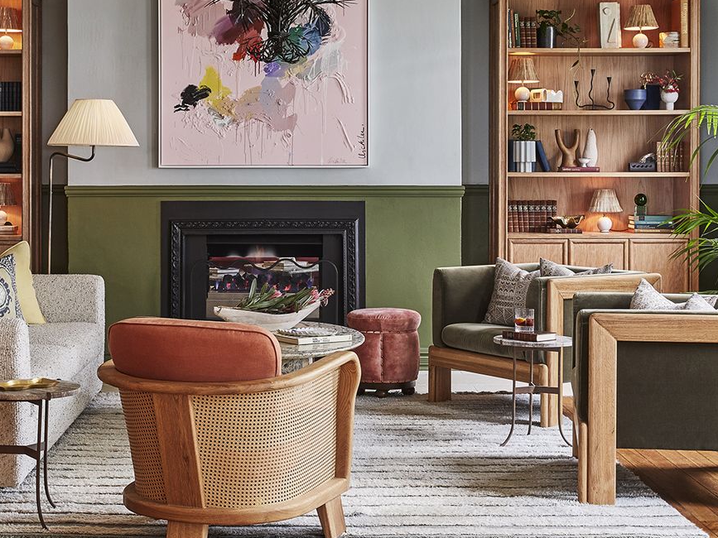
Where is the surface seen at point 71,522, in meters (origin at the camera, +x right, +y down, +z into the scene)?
(-1.04, 0.91, 3.58)

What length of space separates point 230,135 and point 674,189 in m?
3.14

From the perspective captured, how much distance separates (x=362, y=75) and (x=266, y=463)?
3824mm

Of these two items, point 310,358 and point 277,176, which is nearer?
point 310,358

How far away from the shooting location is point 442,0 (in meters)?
6.54

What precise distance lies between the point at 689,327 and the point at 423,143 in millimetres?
3040

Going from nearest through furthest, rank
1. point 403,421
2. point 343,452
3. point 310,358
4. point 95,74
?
point 343,452 < point 310,358 < point 403,421 < point 95,74

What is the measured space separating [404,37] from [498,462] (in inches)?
123

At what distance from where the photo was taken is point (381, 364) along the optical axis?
19.2 feet

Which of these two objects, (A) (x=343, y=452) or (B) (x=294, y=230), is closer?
(A) (x=343, y=452)

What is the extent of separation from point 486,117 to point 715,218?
6.22ft

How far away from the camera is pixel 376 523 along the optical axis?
3.65m

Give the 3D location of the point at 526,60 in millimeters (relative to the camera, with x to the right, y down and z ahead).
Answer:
(1145, -1435, 6902)

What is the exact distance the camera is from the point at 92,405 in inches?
216

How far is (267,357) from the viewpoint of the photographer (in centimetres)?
308

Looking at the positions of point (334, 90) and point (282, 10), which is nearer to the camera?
point (282, 10)

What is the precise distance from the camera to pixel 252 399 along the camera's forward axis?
311cm

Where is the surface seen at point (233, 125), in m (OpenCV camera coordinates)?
(-0.82, -0.93, 6.43)

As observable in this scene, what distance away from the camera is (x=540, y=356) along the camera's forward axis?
17.1ft

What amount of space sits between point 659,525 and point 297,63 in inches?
151

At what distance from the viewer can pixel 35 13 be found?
6527mm

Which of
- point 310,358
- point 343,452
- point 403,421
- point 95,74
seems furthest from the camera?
point 95,74

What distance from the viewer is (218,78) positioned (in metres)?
6.43
